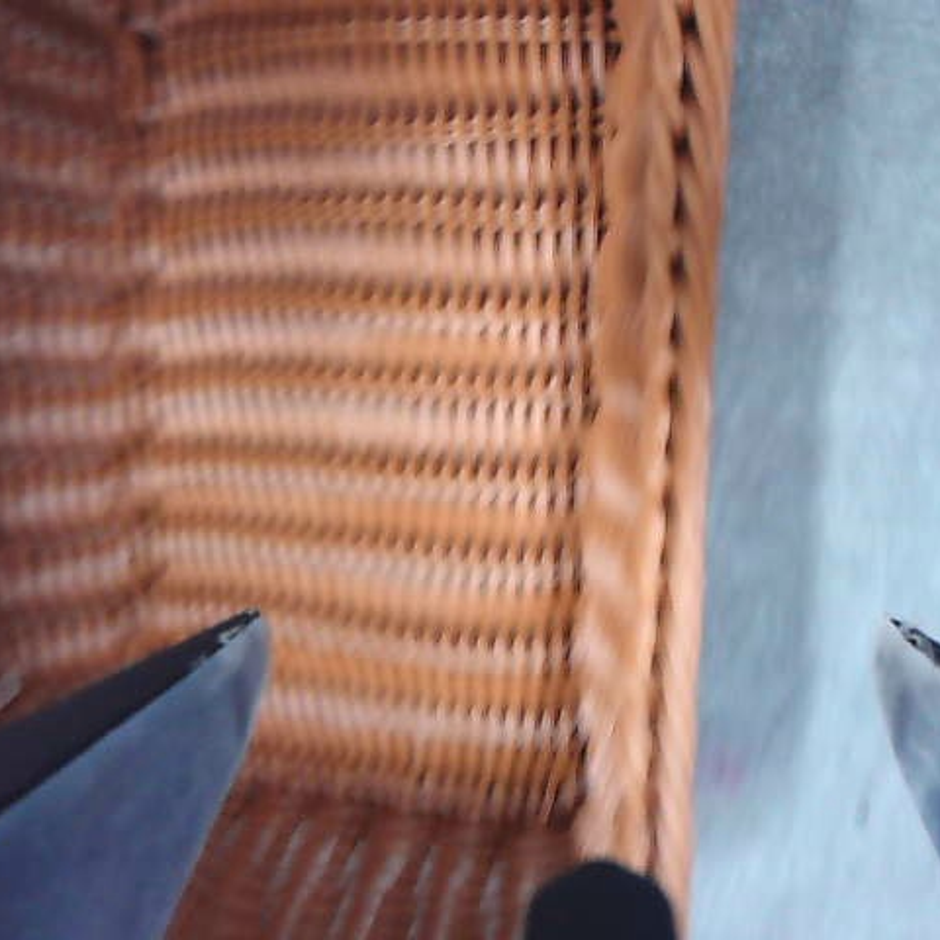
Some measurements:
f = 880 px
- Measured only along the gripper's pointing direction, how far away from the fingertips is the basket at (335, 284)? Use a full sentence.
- To be level with the basket at (335, 284), the gripper must still advance 0.118 m.
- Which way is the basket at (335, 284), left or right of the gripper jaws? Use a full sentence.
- Relative to the end effector, the basket at (335, 284) falls on the left.
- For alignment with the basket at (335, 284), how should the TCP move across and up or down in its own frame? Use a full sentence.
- The sideways and vertical offset from the gripper's axis to the basket at (335, 284) is 0.066 m to the left and 0.033 m up.
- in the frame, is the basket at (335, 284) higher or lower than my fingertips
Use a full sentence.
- In the frame, the basket at (335, 284) appears higher than the fingertips.
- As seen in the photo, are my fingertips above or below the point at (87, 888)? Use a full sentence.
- In the photo, the fingertips are above the point at (87, 888).
